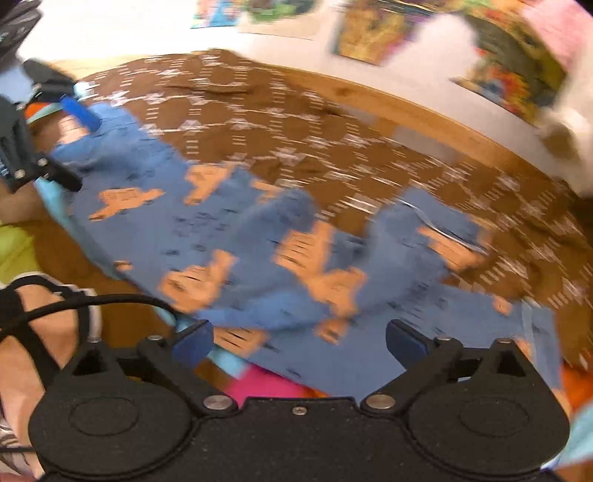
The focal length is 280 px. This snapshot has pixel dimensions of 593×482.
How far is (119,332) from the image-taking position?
0.17 metres

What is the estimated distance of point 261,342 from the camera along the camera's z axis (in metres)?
0.18

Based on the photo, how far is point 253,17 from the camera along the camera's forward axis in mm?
587

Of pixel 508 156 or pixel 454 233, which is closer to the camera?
pixel 454 233

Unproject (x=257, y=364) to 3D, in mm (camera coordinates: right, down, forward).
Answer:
(-28, 72, 169)

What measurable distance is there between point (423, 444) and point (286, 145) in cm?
46.6

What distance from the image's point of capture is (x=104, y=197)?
10.74 inches

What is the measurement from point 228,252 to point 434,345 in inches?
8.77

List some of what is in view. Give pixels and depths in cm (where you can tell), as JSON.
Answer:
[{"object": "pants", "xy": [241, 230], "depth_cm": 29.7}, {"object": "black cable", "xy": [96, 300]}, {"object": "bedspread", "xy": [297, 111], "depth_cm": 51.0}]

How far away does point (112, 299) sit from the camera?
183 millimetres

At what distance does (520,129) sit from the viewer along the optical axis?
43.0 cm

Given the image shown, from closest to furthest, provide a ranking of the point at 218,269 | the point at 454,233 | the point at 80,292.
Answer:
the point at 80,292 → the point at 218,269 → the point at 454,233

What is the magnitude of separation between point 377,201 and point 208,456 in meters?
0.34

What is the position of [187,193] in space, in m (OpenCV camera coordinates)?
(-0.142, -0.076, 0.324)

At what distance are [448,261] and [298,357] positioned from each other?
0.611 ft

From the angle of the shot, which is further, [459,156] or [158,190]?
[459,156]

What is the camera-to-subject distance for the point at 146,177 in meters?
0.33

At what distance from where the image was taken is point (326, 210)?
338 mm
